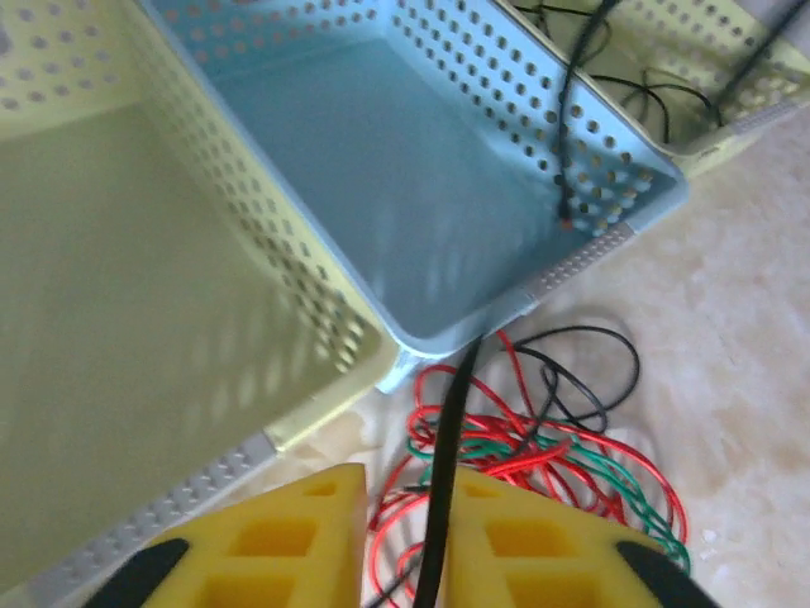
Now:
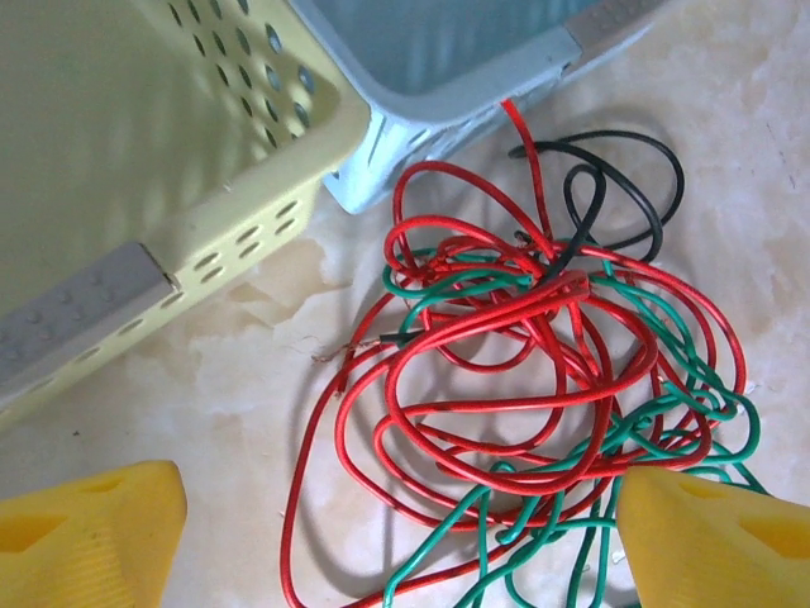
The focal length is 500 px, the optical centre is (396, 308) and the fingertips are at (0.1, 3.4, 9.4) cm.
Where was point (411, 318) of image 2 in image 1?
[427, 474]
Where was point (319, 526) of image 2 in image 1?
out of view
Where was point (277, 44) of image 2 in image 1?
[342, 300]
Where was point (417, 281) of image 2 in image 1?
[430, 446]
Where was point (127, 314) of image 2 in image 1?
[252, 474]
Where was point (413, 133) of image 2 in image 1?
[426, 358]
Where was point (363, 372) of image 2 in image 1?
[390, 514]
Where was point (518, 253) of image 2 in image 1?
[499, 432]
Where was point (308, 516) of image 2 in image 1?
out of view
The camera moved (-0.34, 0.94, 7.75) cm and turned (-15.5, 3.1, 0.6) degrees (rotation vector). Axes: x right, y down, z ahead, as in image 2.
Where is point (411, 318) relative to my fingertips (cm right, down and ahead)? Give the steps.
Match in image 1: (427, 474)
Lens distortion: small
With the camera's turn undone = (427, 474) rotated by (15.5, -3.1, -0.6) degrees = (400, 333)
Parallax in y = 333 - 318 = 15 px
Pixels from centre = 333 - 308 = 25 px
Depth = (focal length * move down - pixels from centre * move ahead) / parallax = (500 * 0.94 - 25 * 7.75) / 15 = (470 - 193.75) / 15 = 276.25 / 15 = 18.4 cm
Right of the camera = (x - centre x) * depth / focal length = (411 - 396) * 18.4 / 500 = 0.6 cm
Down from the camera = (y - centre y) * depth / focal length = (318 - 308) * 18.4 / 500 = 0.4 cm
Offset = (right, down, depth) - fingertips = (0.6, 0.4, 18.4) - (0.1, 3.4, 9.4) = (0.5, -3.0, 9.0) cm
Between the fingers? no
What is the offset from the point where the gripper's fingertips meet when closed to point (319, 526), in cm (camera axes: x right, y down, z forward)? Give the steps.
Match in image 1: out of view, so can't triangulate
Depth ≈ 17.4 cm
Right of the camera = (x - centre x) * depth / focal length = (319 - 396) * 17.4 / 500 = -2.7 cm
Down from the camera = (y - centre y) * depth / focal length = (526 - 308) * 17.4 / 500 = 7.6 cm
Offset = (right, down, depth) - fingertips = (-2.7, 7.6, 17.4) - (0.1, 3.4, 9.4) = (-2.8, 4.2, 8.0) cm
Between the fingers? no
